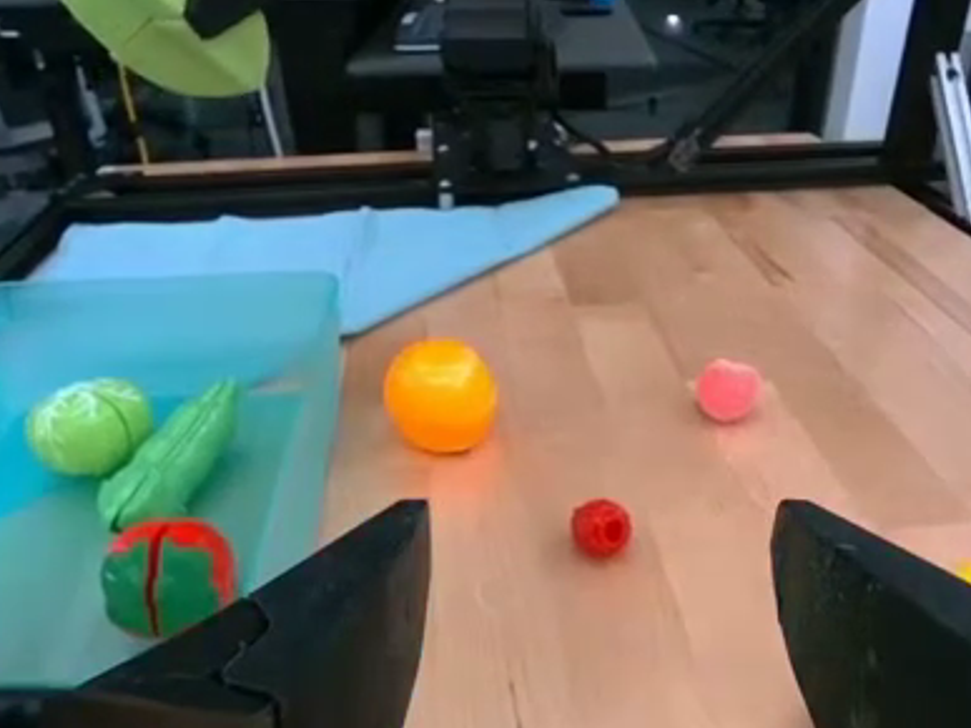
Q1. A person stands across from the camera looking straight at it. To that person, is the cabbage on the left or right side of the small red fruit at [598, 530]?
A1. right

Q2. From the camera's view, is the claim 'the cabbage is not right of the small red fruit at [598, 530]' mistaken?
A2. no

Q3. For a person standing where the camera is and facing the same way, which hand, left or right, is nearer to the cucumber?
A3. left

